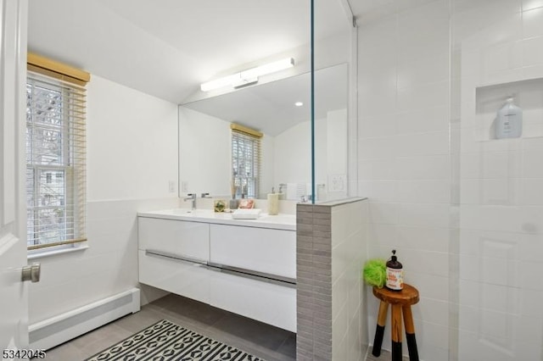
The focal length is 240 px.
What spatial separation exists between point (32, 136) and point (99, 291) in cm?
127

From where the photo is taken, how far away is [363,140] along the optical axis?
1688 millimetres

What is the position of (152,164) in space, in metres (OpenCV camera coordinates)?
(-1.16, -0.15, 2.35)

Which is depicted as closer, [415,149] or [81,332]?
[415,149]

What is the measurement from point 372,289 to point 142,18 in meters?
2.43

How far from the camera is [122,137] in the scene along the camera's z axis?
212cm

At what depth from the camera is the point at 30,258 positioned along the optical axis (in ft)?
5.11

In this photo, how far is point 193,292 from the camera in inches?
73.8

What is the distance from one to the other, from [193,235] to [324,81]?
146cm

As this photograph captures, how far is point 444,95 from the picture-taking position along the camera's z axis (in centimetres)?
145

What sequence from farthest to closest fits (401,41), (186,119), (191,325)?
(186,119) > (191,325) > (401,41)

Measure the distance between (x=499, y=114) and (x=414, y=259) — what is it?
3.13ft

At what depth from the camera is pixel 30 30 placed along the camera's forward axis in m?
1.51

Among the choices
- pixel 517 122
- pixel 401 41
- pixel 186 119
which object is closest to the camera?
pixel 517 122

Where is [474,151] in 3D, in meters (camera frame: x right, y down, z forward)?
(1.17, -0.17, 1.39)

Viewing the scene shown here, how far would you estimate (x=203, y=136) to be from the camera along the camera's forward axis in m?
2.51

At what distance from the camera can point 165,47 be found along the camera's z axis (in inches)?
78.2

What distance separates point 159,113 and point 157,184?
72 centimetres

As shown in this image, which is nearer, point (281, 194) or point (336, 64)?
point (336, 64)

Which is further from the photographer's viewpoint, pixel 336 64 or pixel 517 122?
pixel 336 64

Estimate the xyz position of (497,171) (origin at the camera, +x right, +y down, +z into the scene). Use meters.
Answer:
(1.25, -0.05, 1.34)

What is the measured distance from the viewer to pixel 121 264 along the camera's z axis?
2119mm

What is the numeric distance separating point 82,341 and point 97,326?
0.48ft
